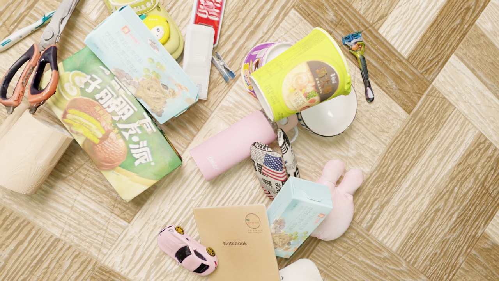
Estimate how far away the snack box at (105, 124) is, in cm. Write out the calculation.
Edges: (59, 63), (154, 183)
True span ≈ 25.3 cm
Apparent span = sqrt((154 - 59)^2 + (183 - 63)^2) = 153 px
Focal length ≈ 360 px
Depth = focal length * true span / apparent span = 360 * 25.3 / 153 = 59.5 cm
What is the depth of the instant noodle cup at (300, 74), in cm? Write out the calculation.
Edges: (257, 99), (342, 53)
True span ≈ 14.5 cm
Apparent span = sqrt((342 - 257)^2 + (99 - 53)^2) = 97 px
Depth = focal length * true span / apparent span = 360 * 14.5 / 97 = 53.8 cm
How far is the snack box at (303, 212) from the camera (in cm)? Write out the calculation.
Edges: (329, 189), (274, 253)
True span ≈ 14.9 cm
Apparent span = sqrt((329 - 274)^2 + (253 - 189)^2) = 84 px
Depth = focal length * true span / apparent span = 360 * 14.9 / 84 = 63.9 cm
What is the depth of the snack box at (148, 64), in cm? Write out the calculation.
Edges: (104, 19), (184, 111)
True span ≈ 19.1 cm
Apparent span = sqrt((184 - 104)^2 + (111 - 19)^2) = 122 px
Depth = focal length * true span / apparent span = 360 * 19.1 / 122 = 56.4 cm
